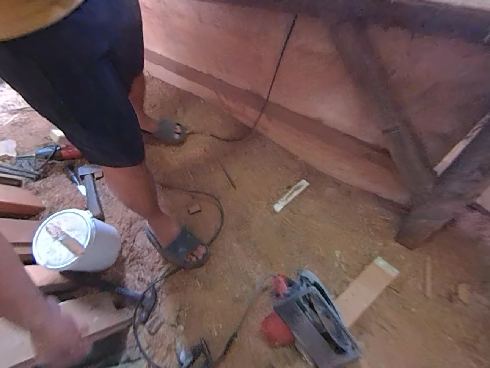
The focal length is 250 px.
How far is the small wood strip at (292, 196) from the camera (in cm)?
103.4
